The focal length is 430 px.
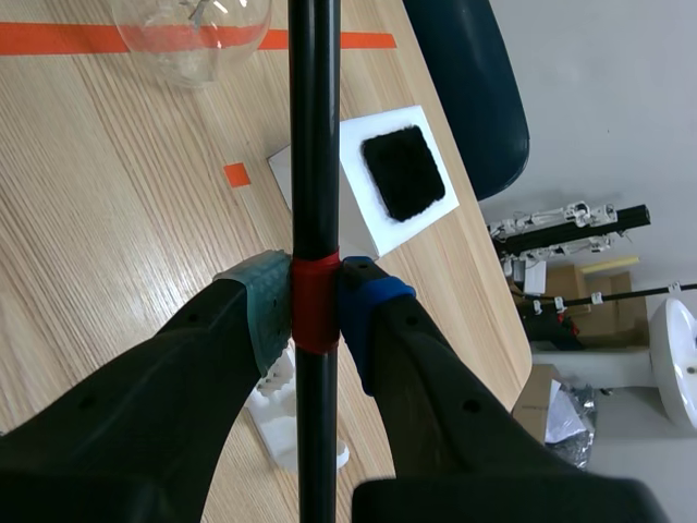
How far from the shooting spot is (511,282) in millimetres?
2188

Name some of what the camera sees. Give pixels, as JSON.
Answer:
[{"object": "red band", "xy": [314, 328]}]

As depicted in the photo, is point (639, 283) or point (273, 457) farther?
point (639, 283)

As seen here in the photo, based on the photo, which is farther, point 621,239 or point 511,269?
point 511,269

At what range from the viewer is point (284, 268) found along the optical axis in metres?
0.118

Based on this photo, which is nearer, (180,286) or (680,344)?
(180,286)

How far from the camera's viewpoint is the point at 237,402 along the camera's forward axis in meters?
0.099

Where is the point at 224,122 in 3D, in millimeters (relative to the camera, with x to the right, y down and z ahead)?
(-108, -113, 352)

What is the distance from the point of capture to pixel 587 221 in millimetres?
1718

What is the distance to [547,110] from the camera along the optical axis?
1451mm

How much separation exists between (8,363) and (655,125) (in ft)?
5.698

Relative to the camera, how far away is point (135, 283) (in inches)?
11.00

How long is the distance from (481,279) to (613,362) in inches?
73.18

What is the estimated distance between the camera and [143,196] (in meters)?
0.293

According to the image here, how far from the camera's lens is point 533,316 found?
2052 mm

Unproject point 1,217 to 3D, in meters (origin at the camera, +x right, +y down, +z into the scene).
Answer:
(-0.198, -0.023, 0.235)

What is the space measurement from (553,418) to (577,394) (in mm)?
361

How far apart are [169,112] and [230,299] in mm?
277
